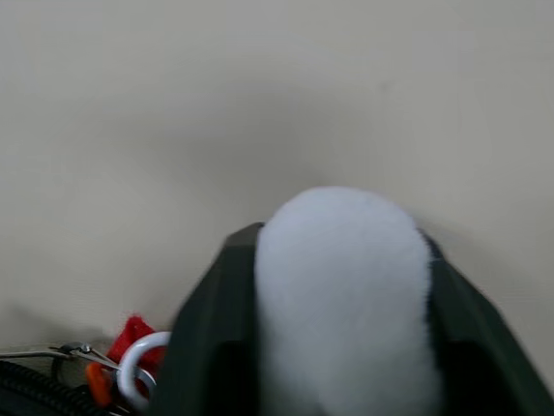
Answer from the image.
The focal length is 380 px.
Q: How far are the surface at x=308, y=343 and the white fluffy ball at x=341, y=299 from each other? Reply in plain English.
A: Roughly 9 millimeters in a straight line.
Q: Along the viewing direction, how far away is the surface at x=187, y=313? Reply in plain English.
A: The depth is 65 millimeters.
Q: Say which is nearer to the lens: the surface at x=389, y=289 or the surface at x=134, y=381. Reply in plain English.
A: the surface at x=389, y=289
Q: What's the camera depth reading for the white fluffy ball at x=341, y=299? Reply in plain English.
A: Estimated at 65 millimeters.
